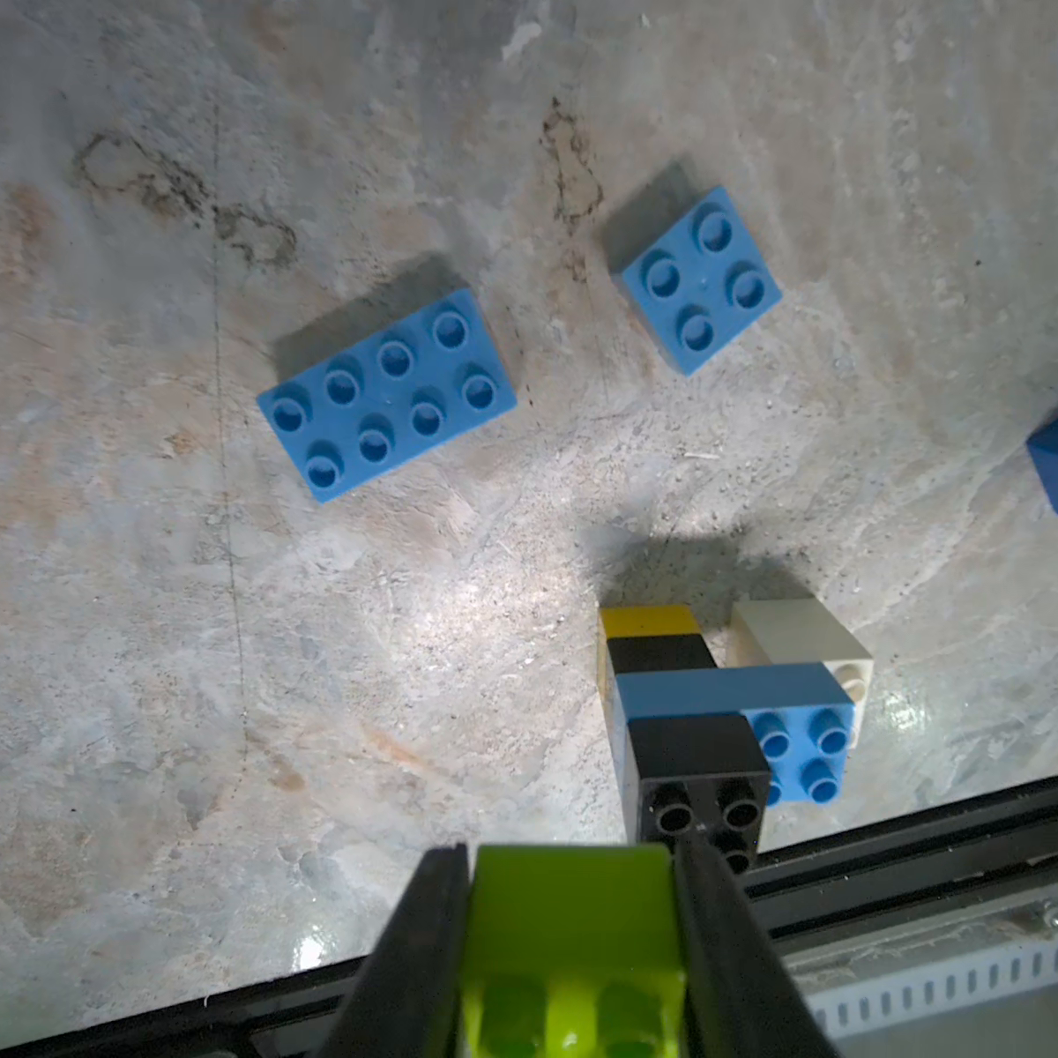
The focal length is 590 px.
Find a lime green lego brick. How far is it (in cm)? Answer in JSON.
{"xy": [569, 944], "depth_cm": 7.4}
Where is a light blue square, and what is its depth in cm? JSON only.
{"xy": [699, 279], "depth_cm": 15.5}
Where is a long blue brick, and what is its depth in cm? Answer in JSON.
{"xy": [386, 393], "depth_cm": 16.1}
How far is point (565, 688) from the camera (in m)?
0.221
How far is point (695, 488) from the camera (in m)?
0.196
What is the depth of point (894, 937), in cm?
27.6
